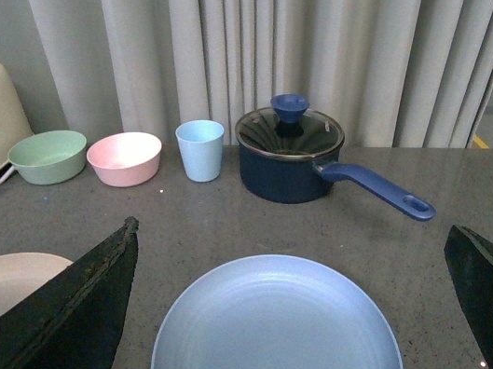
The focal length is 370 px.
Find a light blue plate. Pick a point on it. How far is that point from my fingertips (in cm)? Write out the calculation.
Where the fingertips would meet: pixel (287, 235), depth: about 10.0 cm
Light blue plate: pixel (277, 321), depth: about 37.6 cm
Ahead = object depth - fingertip depth = 37.6 - 10.0 = 27.6 cm
Right of the fingertips: about 1.1 cm
Down from the fingertips: about 14.9 cm
Total distance = sqrt(ahead^2 + right^2 + down^2) = sqrt(27.6^2 + 1.1^2 + 14.9^2) = 31.4 cm
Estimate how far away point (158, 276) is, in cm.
43.6
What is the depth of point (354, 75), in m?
0.684
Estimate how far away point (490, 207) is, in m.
0.561
